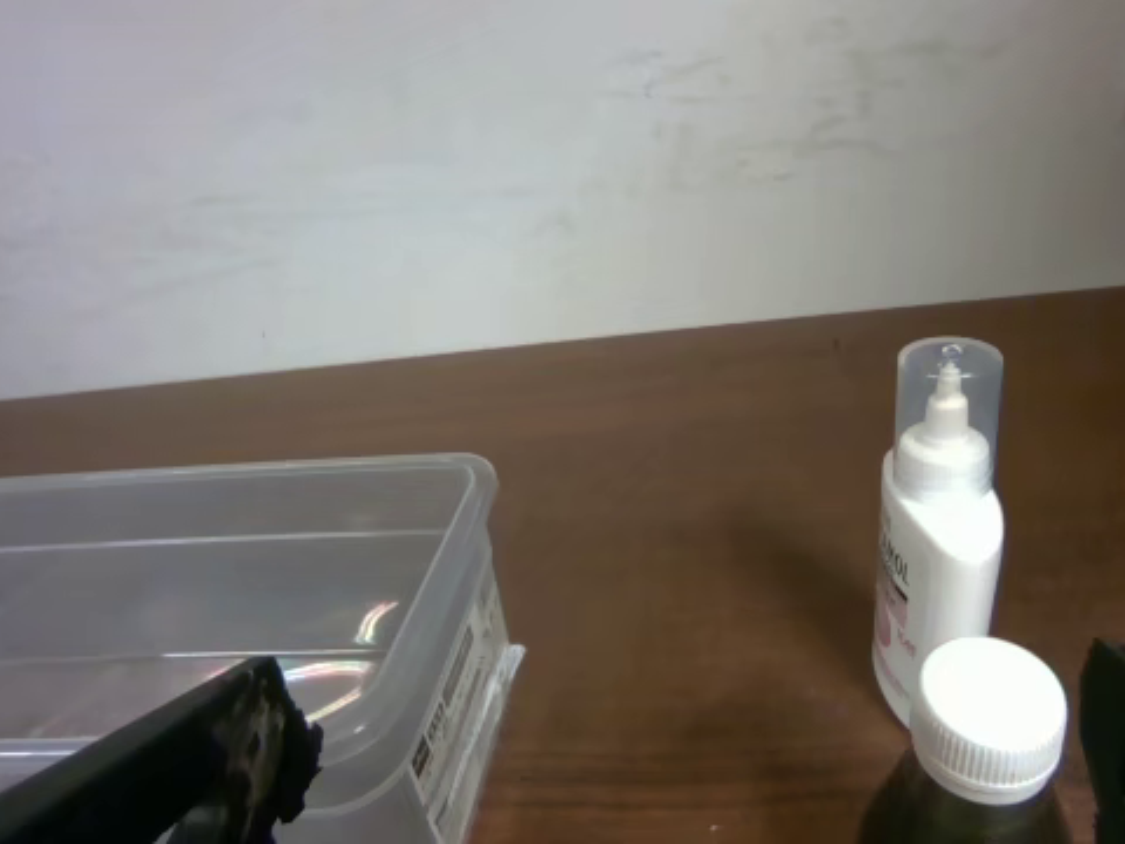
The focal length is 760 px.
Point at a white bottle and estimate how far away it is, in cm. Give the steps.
Location: (938, 505)
Edges: (881, 539), (1001, 544)
Size in pixels = sqrt((1001 - 881)**2 + (544 - 539)**2) = 120 px
Actual size ~ 3.5 cm
Depth = focal length * actual size / size in pixels = 760 * 3.5 / 120 = 22.2 cm
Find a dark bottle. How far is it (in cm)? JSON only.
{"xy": [966, 793], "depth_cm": 15.4}
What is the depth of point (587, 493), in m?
0.426
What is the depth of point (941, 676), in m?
0.162
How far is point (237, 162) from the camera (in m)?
0.574
